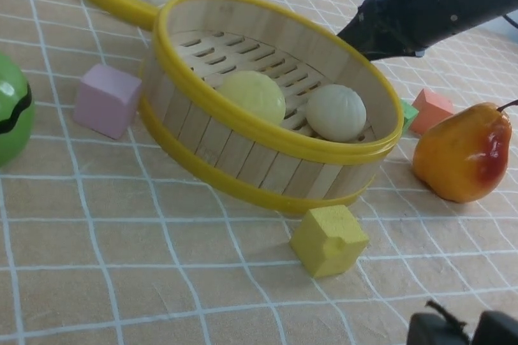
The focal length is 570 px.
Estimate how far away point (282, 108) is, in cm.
43.9
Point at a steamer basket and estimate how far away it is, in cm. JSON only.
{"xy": [224, 32], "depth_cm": 55.3}
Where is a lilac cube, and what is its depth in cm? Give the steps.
Location: (108, 94)
Opposite edges: (94, 130), (118, 70)
Apparent size = sqrt((118 - 94)**2 + (130 - 70)**2) = 65 px
Actual size ~ 4.7 cm
Distance from the camera = focal length * actual size / apparent size = 570 * 4.7 / 65 = 41.2 cm
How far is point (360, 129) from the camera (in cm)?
48.1
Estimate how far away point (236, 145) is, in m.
0.41
